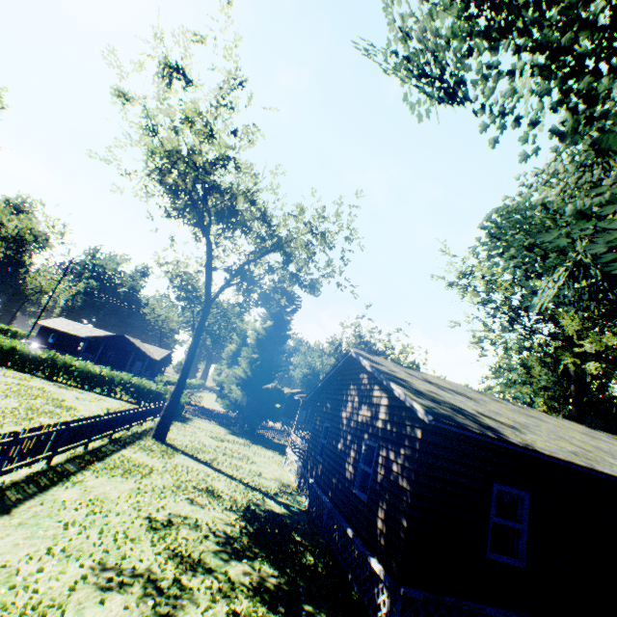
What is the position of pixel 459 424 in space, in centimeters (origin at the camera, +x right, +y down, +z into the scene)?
(309, 238, 631)

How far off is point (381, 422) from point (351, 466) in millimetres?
2238

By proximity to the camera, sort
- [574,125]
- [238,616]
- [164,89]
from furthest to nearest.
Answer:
[164,89] > [574,125] > [238,616]

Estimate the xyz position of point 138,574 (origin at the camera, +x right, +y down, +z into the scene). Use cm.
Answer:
(-339, 529, 614)

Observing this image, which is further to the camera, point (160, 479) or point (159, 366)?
point (159, 366)

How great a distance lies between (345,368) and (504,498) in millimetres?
10785

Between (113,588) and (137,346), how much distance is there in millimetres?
52631

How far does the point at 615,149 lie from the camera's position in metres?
8.27

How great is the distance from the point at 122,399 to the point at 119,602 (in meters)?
26.6

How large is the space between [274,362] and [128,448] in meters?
16.9

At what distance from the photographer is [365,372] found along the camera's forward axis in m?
12.0

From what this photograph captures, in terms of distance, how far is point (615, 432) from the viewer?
228ft

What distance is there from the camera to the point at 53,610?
477cm

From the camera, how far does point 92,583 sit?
18.2 ft

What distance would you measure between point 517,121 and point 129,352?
6262cm

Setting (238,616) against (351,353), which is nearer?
(238,616)

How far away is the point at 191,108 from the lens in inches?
625

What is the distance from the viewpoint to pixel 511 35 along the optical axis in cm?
637

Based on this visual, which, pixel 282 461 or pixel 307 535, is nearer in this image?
pixel 307 535

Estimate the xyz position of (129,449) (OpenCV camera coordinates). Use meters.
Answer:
(-8.08, 6.38, 13.94)

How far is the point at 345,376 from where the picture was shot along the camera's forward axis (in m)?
14.2

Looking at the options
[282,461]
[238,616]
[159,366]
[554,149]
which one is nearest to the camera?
[238,616]

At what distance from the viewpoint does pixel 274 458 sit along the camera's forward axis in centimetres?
2195
